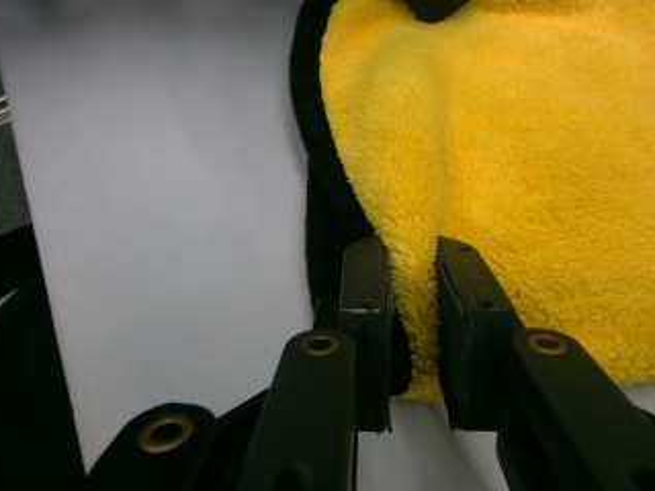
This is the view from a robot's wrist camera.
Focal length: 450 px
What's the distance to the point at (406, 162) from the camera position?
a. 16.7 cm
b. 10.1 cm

b

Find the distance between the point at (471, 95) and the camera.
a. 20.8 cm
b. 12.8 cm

b

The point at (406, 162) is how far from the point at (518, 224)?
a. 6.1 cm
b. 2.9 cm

b

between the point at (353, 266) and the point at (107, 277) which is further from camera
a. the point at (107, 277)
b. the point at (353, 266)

a

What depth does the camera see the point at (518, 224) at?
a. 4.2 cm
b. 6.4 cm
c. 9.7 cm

c

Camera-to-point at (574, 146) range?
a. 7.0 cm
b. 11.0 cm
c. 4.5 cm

b

